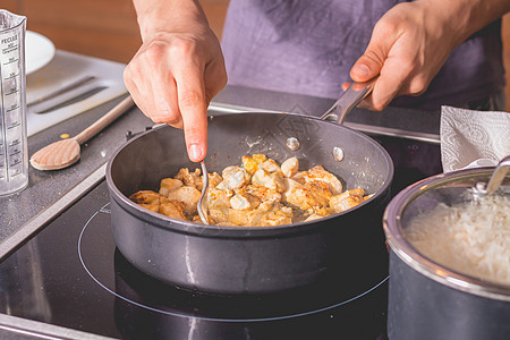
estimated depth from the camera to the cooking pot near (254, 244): 29 inches
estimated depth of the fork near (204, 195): 34 inches
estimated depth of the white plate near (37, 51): 49 inches
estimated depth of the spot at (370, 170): 36 inches
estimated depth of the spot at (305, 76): 48 inches
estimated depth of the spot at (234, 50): 51 inches
